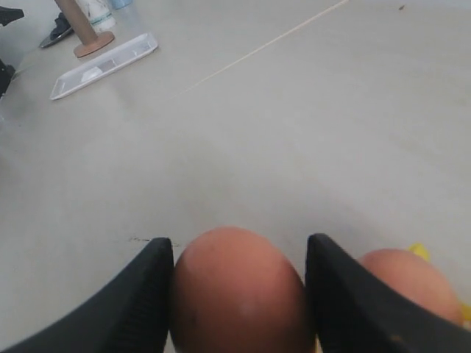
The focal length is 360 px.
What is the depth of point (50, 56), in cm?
124.6
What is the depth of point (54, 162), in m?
0.512
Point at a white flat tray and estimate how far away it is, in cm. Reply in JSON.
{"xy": [104, 66], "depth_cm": 83.0}
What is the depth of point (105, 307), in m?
0.078
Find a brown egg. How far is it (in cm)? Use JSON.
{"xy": [239, 286], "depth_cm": 9.5}
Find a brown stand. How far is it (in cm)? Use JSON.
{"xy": [85, 36], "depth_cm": 107.1}
